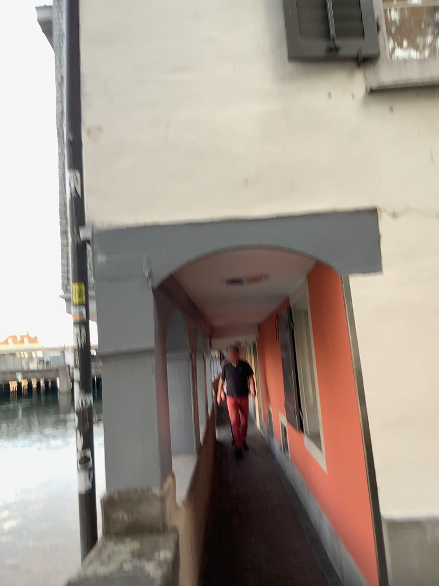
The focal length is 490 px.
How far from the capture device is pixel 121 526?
2.50 metres

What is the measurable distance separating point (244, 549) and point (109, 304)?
2.49m

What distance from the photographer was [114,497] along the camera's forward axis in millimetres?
2615

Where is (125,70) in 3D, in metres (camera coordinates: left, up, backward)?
(0.57, 1.32, -2.92)

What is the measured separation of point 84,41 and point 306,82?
136 centimetres

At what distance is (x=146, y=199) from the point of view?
9.29 ft

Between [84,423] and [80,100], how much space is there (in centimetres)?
189

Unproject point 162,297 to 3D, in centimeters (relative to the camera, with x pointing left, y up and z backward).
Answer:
(38, -4, -316)

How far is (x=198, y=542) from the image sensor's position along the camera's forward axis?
10.9 ft

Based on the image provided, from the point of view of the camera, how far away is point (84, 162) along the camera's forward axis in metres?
2.87

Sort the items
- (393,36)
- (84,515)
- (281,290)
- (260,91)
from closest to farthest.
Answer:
(84,515) → (260,91) → (393,36) → (281,290)

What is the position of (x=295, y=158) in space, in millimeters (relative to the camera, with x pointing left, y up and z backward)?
(-432, 772, -2830)

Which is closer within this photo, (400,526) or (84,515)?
(400,526)

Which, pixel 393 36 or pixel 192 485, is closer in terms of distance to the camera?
pixel 393 36

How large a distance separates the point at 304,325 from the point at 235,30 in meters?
2.73

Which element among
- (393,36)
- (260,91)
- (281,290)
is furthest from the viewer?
(281,290)

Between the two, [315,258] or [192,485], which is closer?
[315,258]

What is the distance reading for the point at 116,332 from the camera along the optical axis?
108 inches

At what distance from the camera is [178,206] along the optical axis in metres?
2.82

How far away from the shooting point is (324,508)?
3.59m

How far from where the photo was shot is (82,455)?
2740 mm

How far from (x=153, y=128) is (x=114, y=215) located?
1.86ft

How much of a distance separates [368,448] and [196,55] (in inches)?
96.5
